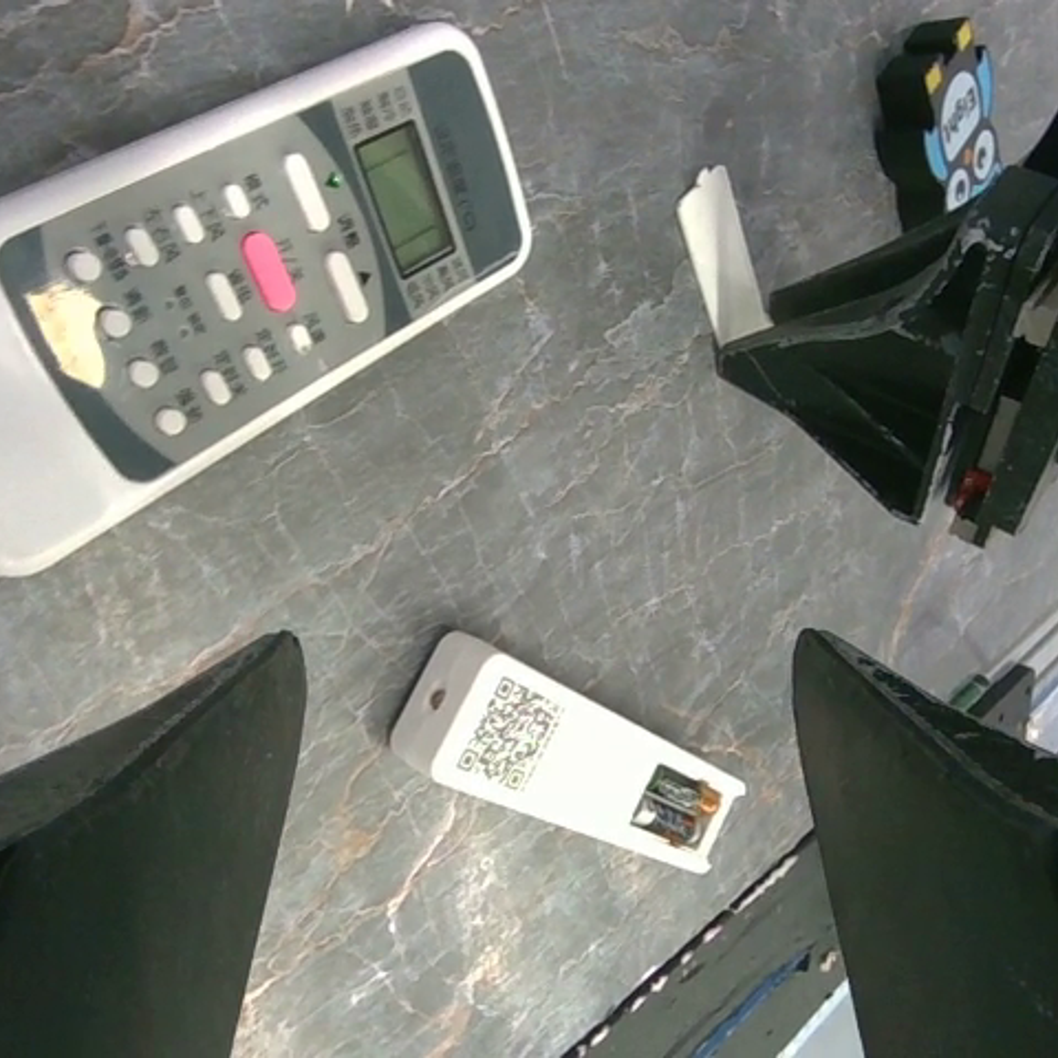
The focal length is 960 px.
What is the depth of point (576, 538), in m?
0.275
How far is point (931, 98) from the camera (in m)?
0.321
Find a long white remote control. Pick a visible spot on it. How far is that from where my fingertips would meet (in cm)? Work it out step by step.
Where the fingertips would meet: at (544, 651), depth ~ 14.9 cm
Long white remote control: at (51, 351), depth ~ 15.2 cm
Forward = object depth - fingertip depth = 15.2 - 14.9 = 0.3 cm
Right of the fingertips ~ -7.9 cm
Down from the fingertips ~ -4.8 cm
Total distance = sqrt(forward**2 + right**2 + down**2) = sqrt(0.3**2 + (-7.9)**2 + (-4.8)**2) = 9.2 cm
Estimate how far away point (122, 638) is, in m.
0.188
